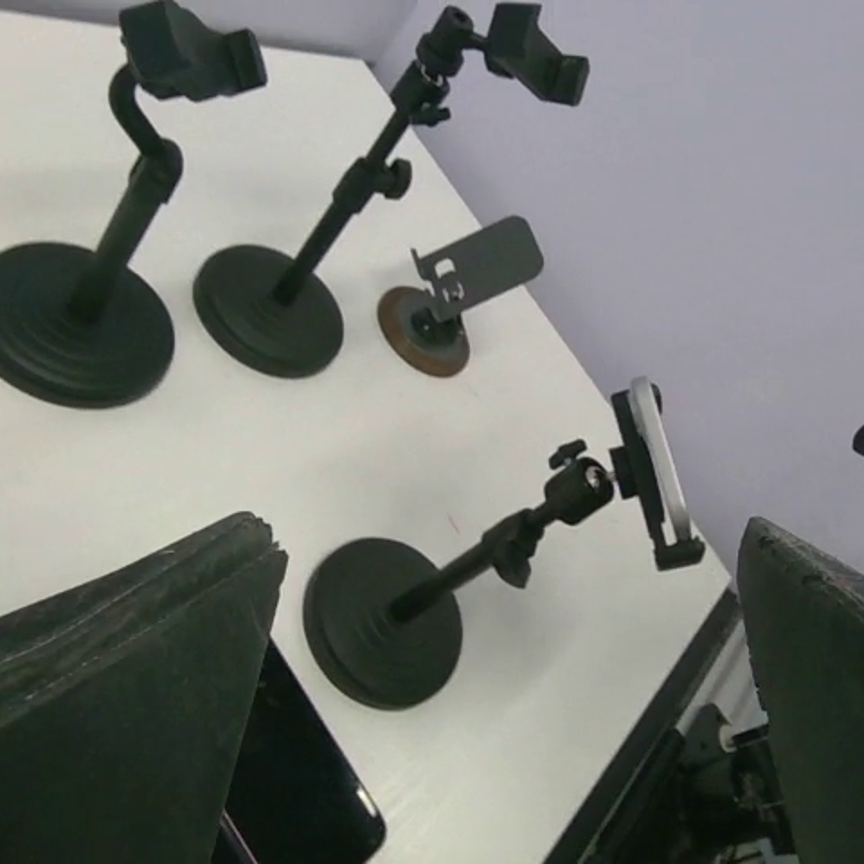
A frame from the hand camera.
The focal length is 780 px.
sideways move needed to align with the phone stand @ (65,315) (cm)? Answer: left: 26.7 centimeters
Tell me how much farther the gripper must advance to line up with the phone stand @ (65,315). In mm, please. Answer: 256 millimeters
